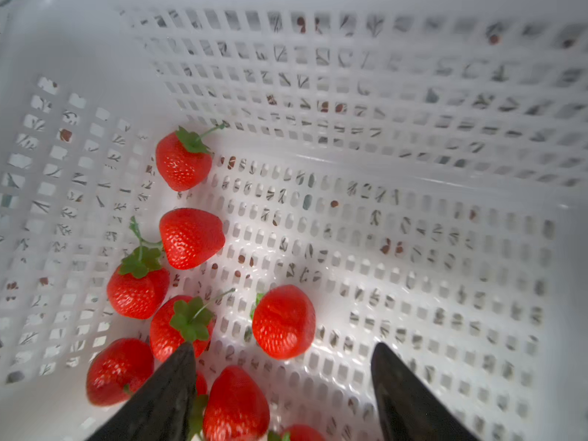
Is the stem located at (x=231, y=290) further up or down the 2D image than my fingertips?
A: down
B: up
B
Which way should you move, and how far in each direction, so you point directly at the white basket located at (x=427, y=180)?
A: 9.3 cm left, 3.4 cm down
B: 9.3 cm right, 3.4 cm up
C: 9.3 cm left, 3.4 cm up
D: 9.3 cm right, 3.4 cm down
B
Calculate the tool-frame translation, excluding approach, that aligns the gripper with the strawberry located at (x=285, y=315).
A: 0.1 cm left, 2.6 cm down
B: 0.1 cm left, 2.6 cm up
A
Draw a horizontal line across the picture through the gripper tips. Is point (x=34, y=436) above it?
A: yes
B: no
B
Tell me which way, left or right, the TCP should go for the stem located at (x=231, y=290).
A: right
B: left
B
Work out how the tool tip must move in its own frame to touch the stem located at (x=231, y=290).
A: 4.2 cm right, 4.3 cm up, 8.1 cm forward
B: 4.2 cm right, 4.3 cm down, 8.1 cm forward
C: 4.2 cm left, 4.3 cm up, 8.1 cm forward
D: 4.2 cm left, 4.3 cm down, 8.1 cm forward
D
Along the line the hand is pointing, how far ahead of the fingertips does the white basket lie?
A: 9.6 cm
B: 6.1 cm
A
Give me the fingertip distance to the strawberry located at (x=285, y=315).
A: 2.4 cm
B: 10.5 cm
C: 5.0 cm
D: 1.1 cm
C
